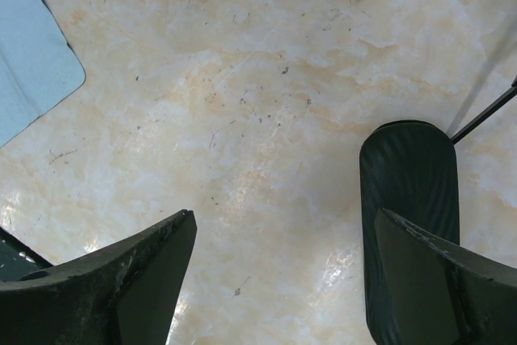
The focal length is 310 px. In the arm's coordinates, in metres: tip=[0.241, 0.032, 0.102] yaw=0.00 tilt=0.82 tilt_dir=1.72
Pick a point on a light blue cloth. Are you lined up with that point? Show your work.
Light blue cloth: pixel (35, 69)
Spot straight below the gripper: (305, 193)
Gap right in the image: about -0.237 m
Gap up in the image: about 0.102 m
Image right, in the arm's axes = (cos(yaw), sin(yaw)) = (cos(0.00), sin(0.00)) = (1.000, 0.000)
Image up, in the arm's axes = (-sin(yaw), cos(yaw)) = (0.000, 1.000)
Move = gap right * image right + gap up * image up = -0.237 * (1.000, 0.000) + 0.102 * (0.000, 1.000) = (-0.237, 0.102) m
New position = tip + move = (0.241, 0.032) + (-0.237, 0.102) = (0.004, 0.134) m
Distance to move = sqrt((-0.237)^2 + 0.102^2) = 0.258 m
Lined up (within 0.02 m)? 0.258 >= 0.02, so no
